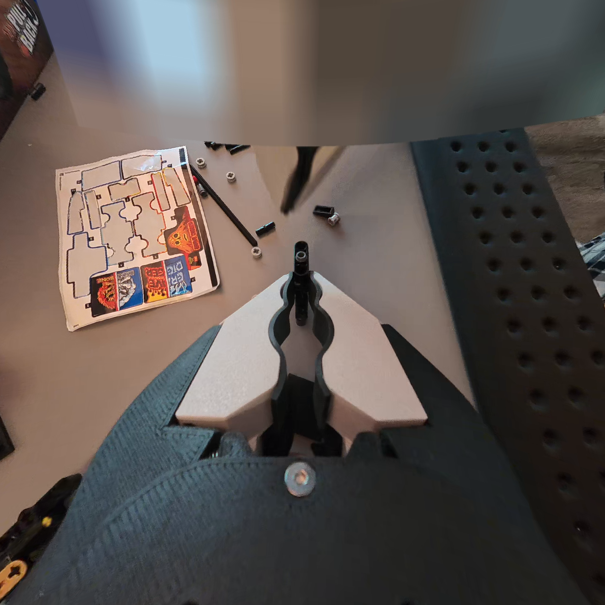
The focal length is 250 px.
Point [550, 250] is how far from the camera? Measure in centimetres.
Around 18.3 centimetres.
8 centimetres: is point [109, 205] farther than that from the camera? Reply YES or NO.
YES
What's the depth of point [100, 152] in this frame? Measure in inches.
Estimated at 8.6 inches.
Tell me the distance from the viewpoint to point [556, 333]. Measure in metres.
Close to 0.163 metres.
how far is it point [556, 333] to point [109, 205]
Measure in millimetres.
Close to 334 millimetres.
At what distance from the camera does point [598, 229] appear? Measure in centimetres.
Around 109.4 centimetres.
